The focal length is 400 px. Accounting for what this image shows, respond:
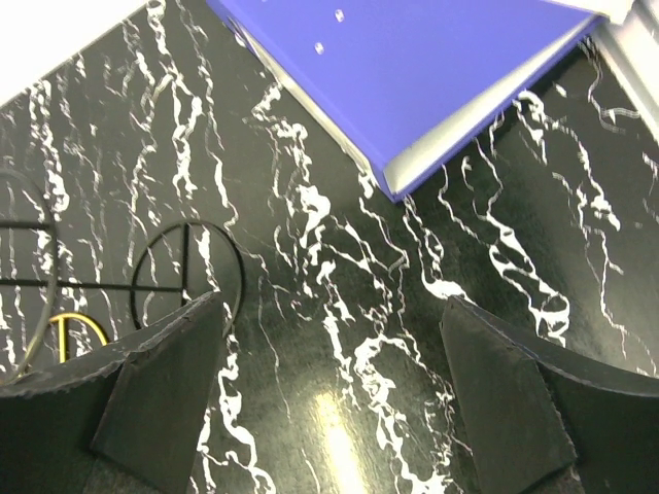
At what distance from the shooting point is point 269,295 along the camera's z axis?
14.76 inches

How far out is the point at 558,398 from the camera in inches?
2.80

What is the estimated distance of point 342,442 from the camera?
32.8cm

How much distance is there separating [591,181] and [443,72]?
136 millimetres

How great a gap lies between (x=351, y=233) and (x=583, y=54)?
0.232 metres

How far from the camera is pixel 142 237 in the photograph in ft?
1.452

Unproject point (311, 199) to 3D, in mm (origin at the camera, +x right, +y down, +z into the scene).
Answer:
(-21, -49, 376)

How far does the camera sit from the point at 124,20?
0.519 metres

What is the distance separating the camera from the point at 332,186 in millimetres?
371

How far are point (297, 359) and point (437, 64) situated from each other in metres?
0.262

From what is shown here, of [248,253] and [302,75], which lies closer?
[302,75]

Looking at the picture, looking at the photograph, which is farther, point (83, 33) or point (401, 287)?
point (83, 33)

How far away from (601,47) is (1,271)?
0.703 meters

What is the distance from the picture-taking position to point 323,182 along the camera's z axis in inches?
14.75

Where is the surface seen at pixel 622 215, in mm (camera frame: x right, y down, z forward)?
(207, -26, 285)

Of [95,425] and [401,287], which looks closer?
[95,425]

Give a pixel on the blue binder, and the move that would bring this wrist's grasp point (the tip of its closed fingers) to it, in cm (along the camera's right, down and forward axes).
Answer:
(412, 62), offset (5.9, -15.8, 14.4)

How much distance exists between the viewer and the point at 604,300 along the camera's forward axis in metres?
0.280
